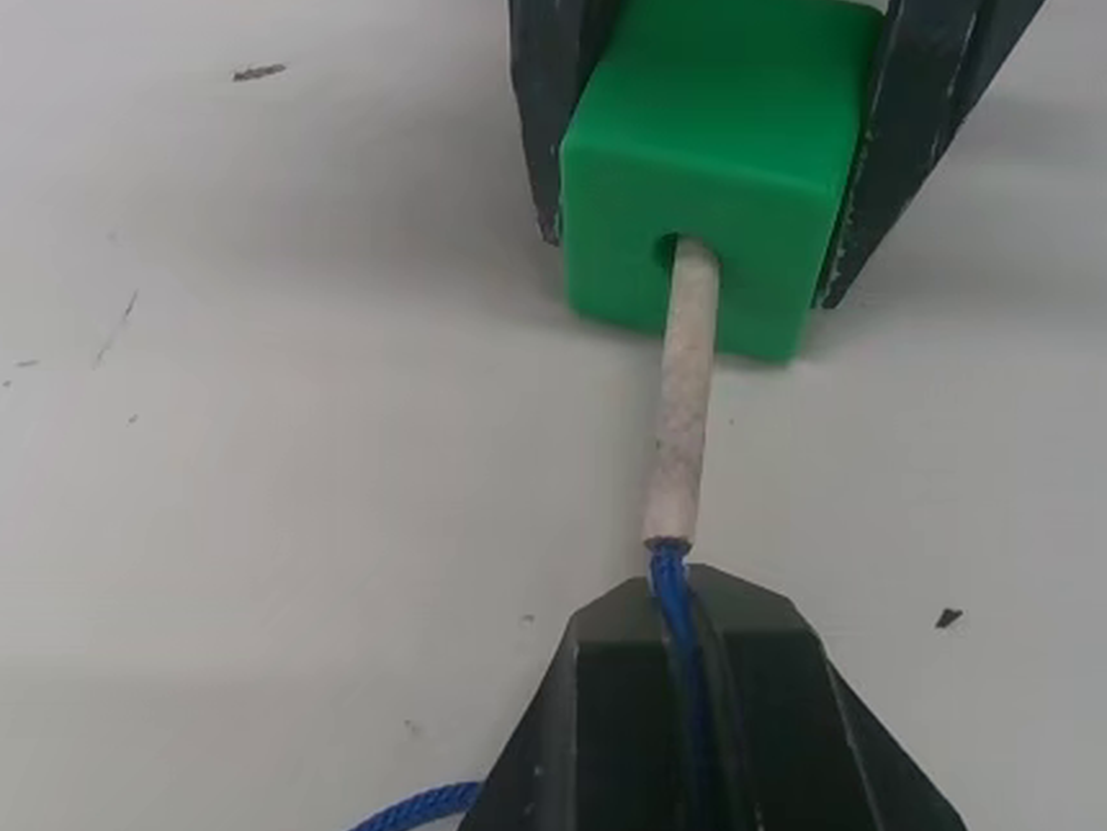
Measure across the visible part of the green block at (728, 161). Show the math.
True span ≈ 2.8 cm
Edge pixels: (571, 121), (843, 191)
Span in pixels = √((843 - 571)² + (191 - 121)²) = 281 px
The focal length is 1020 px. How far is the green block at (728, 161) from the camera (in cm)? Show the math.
Distance from the camera = focal length × true span / span in pixels = 1020 × 2.8 / 281 = 10.2 cm
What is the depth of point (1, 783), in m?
0.097
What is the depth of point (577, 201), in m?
0.106
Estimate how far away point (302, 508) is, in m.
0.112
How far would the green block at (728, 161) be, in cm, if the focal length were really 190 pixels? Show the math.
Distance from the camera = focal length × true span / span in pixels = 190 × 2.8 / 281 = 1.9 cm
